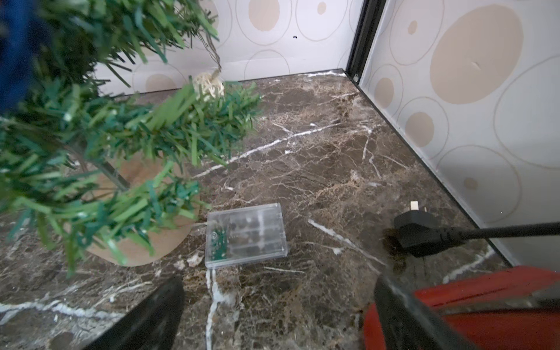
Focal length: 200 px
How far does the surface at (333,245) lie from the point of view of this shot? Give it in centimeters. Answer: That's 20.6 cm.
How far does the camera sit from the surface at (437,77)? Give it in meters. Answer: Somewhere near 0.299 m.
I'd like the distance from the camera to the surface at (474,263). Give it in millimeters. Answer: Maybe 196 mm.
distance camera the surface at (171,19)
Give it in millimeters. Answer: The depth is 92 mm.
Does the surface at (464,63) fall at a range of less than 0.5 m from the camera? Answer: yes
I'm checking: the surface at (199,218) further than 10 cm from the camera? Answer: yes
